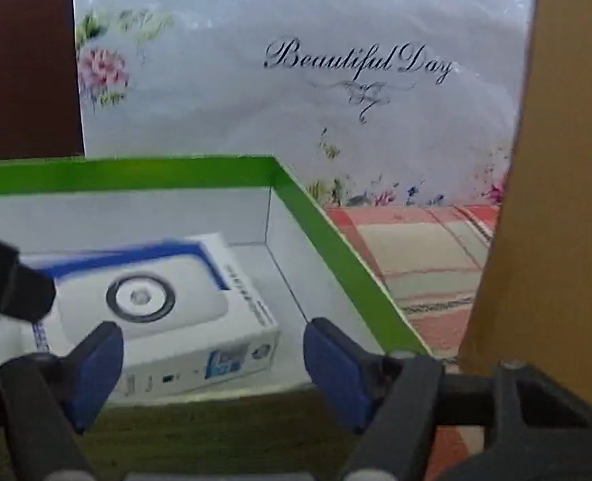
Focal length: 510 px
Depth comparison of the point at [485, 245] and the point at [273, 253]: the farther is the point at [485, 245].
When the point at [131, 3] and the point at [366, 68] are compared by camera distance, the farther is the point at [366, 68].
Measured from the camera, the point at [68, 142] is 39.4 cm away.
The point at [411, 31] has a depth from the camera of 41.1 cm.
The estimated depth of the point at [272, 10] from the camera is 38.0 cm.
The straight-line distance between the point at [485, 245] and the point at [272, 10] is 26.0 cm.
